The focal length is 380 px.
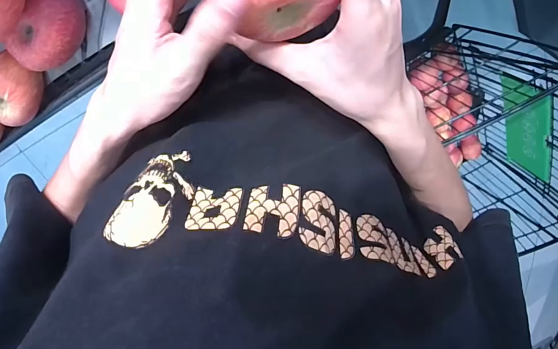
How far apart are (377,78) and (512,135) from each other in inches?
32.57

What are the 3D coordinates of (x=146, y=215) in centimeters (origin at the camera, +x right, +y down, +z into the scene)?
(-7.0, 2.3, 19.1)

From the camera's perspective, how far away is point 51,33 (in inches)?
10.08

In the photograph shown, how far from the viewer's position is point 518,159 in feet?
2.79

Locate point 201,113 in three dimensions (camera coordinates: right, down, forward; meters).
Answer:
(-0.052, -0.041, 0.245)

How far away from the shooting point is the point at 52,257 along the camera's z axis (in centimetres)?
21.3

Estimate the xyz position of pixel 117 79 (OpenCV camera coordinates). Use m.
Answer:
(-0.092, -0.055, 0.196)

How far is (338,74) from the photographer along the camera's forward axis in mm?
212

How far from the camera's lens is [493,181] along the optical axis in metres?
0.96

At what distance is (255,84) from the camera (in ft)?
0.91

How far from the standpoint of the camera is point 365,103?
0.22m

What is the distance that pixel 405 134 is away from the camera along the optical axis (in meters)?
0.25

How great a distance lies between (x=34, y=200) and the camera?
24.6 cm
